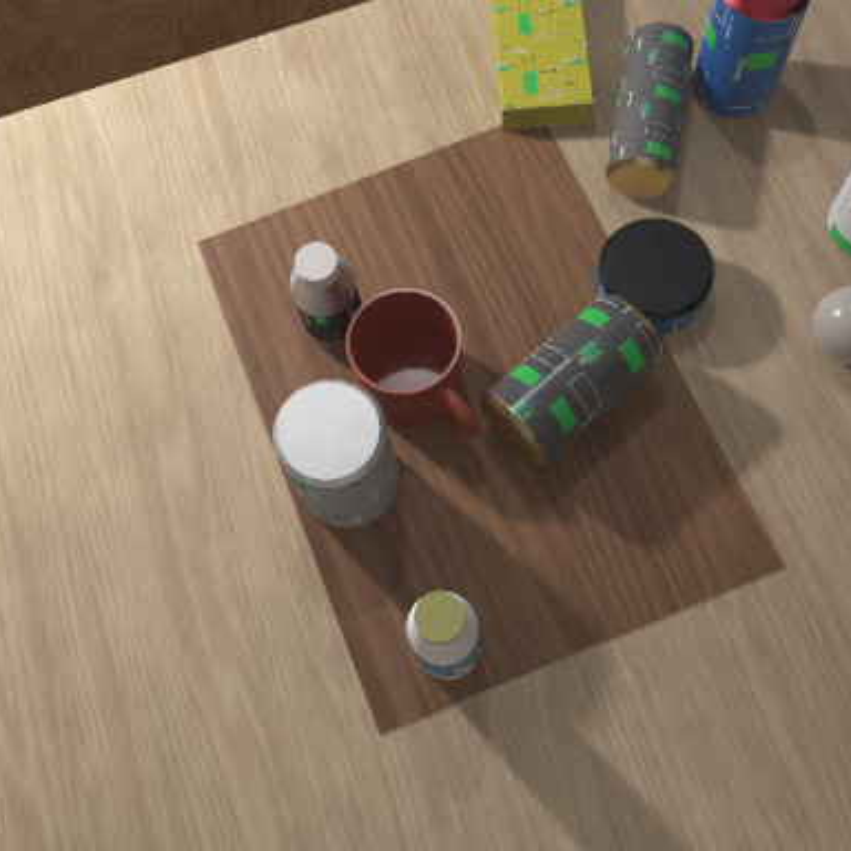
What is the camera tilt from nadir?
20°.
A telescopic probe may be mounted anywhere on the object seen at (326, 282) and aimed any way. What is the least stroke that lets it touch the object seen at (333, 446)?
3 inches.
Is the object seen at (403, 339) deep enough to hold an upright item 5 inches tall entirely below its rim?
Nope.
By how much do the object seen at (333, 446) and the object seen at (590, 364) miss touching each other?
3 inches.
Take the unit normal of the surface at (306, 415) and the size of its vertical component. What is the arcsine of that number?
90°.
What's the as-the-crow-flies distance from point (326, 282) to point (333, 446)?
5 inches.
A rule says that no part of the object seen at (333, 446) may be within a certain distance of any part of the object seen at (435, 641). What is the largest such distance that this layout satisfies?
3 inches.
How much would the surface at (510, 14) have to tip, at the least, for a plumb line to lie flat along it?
90°.
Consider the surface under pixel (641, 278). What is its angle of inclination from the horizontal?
0°.
